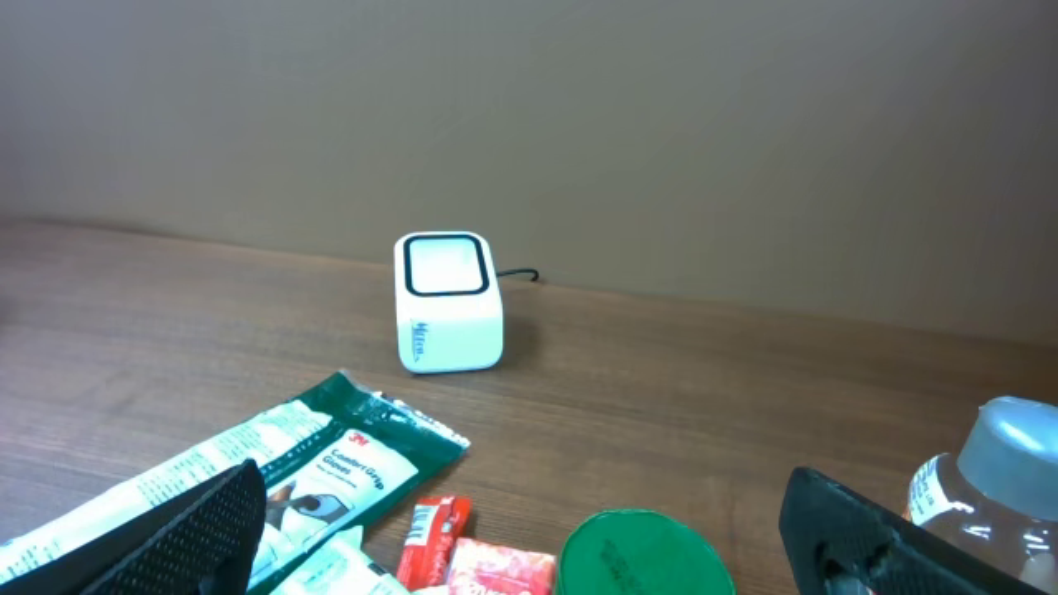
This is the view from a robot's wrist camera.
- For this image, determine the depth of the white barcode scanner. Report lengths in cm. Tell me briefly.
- 44.6 centimeters, roughly.
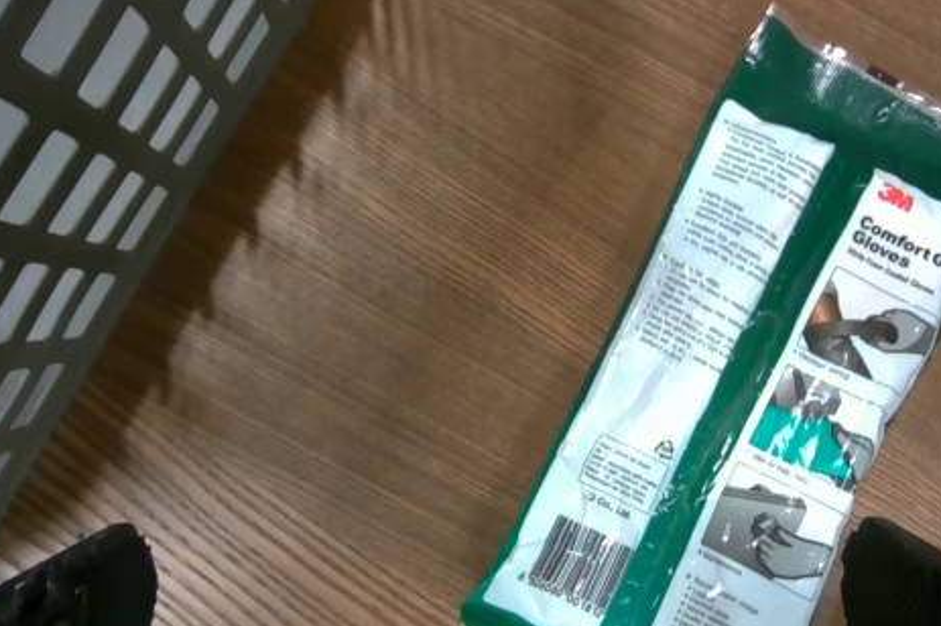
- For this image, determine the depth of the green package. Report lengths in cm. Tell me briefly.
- 27.0 centimeters, roughly.
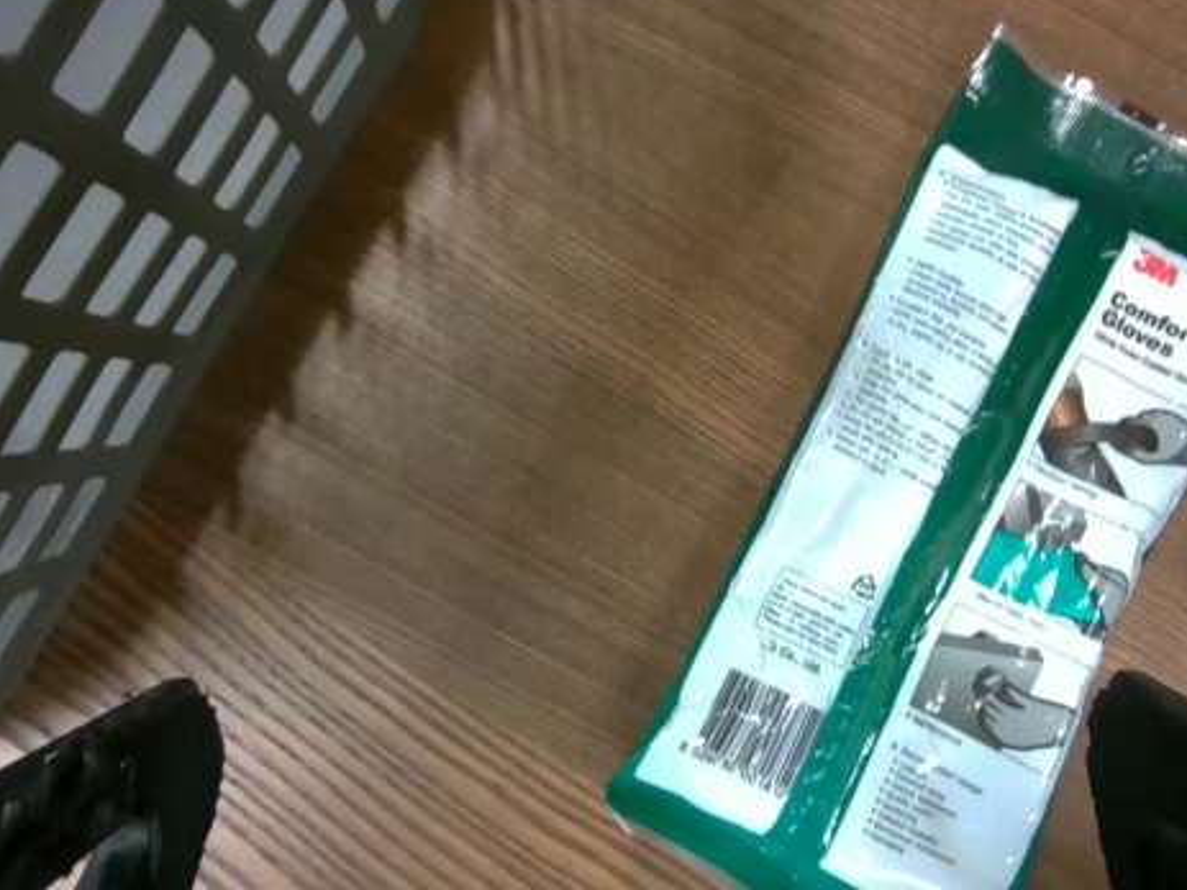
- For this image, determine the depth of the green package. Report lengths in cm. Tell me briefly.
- 27.0 centimeters, roughly.
